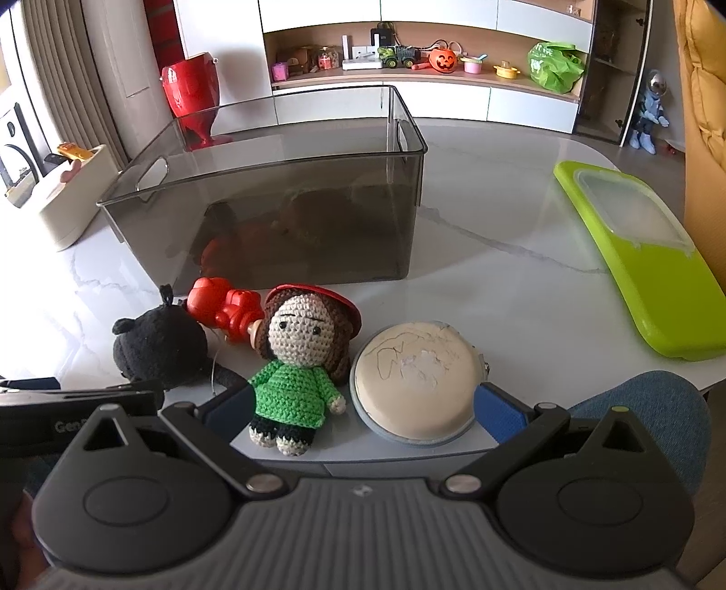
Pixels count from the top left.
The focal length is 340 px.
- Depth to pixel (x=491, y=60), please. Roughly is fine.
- 142 cm
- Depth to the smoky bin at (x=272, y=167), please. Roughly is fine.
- 22 cm
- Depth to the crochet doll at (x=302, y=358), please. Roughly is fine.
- 24 cm
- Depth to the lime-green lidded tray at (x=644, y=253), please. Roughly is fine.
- 31 cm
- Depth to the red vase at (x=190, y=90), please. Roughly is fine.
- 108 cm
